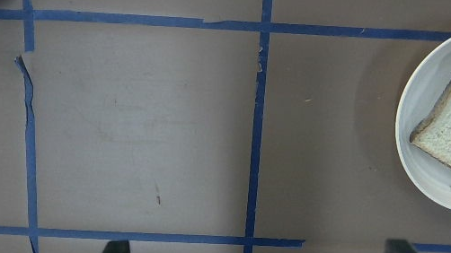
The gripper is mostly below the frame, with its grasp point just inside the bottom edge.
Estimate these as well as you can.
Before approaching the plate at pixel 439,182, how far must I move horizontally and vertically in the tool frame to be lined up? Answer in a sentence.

To center the plate at pixel 439,182 on the tool axis, the gripper moves 22.3 centimeters right and 6.4 centimeters down.

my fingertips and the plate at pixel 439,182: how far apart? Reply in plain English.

Straight-line range from the fingertips to the plate at pixel 439,182: 37.1 centimeters.

